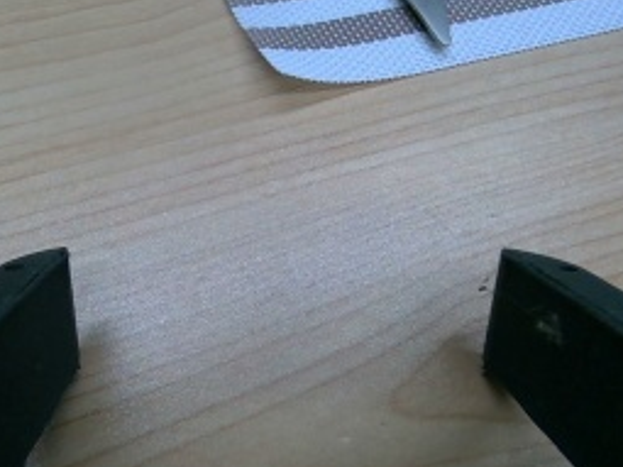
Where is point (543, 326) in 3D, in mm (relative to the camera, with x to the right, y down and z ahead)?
(33, 14, 83)

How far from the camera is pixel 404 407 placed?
0.341ft

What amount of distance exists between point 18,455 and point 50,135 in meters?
0.082

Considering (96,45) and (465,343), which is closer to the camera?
(465,343)

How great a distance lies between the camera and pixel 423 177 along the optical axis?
13.2cm

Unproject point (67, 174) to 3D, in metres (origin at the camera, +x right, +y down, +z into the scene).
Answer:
(-0.057, -0.014, 0.118)

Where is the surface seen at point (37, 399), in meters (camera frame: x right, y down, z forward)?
(-0.040, 0.025, 0.072)

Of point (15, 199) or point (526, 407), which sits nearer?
point (526, 407)

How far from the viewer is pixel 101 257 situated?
0.359 feet

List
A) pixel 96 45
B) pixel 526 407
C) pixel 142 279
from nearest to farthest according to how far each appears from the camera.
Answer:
pixel 526 407, pixel 142 279, pixel 96 45

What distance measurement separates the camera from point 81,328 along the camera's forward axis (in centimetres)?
10.1

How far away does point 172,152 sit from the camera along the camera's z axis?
12.5 cm

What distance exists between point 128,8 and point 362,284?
0.104 meters

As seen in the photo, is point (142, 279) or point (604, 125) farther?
point (604, 125)

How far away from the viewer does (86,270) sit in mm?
108

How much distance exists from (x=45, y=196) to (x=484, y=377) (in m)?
0.102

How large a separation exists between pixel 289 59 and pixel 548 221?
0.074 meters

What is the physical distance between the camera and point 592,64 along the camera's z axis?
158mm

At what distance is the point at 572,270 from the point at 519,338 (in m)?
0.013

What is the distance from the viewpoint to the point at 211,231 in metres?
0.117

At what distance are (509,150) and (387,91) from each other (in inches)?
1.31

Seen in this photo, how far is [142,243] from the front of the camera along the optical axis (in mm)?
113

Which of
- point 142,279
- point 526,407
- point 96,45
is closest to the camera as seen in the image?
point 526,407
